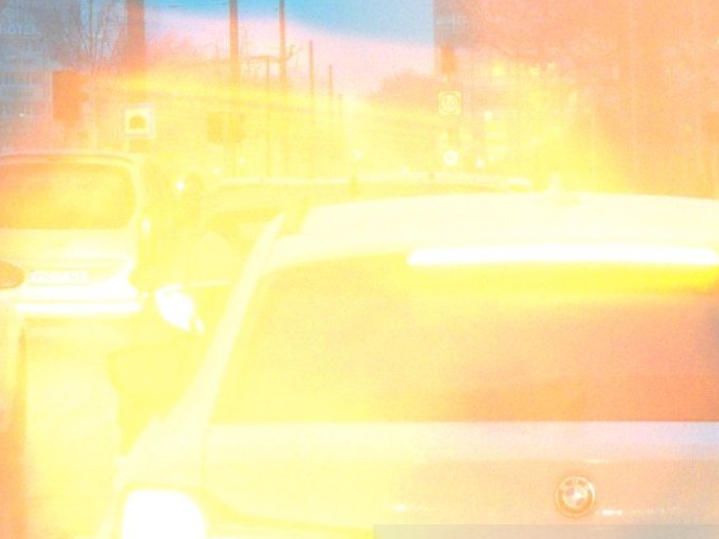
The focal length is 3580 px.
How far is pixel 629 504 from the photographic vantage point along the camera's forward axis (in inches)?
241

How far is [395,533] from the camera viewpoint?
6112mm

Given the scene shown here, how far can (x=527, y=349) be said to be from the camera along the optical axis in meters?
6.17

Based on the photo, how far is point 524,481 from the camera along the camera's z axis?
20.1 feet

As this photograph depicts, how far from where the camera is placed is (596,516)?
6109 mm
